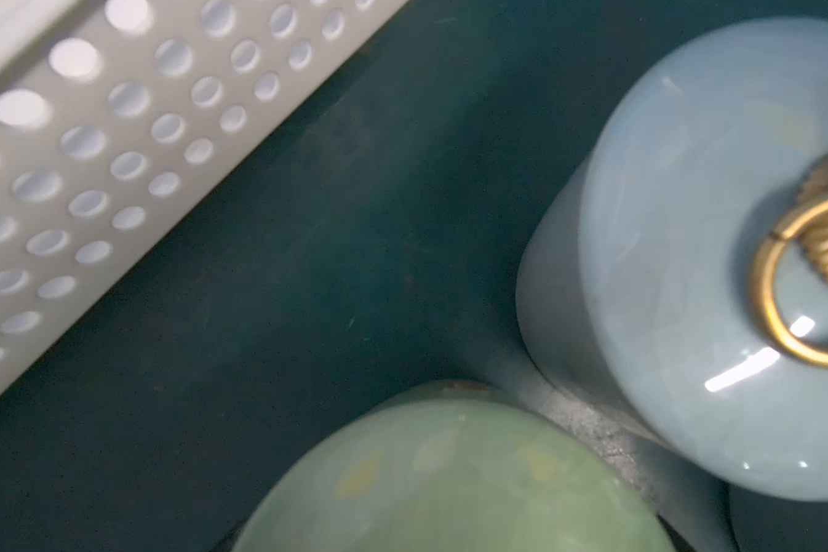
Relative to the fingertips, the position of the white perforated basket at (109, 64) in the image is higher.
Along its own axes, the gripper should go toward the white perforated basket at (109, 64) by 2.9 inches left and 3.5 inches up.
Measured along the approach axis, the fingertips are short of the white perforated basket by 1.4 inches.
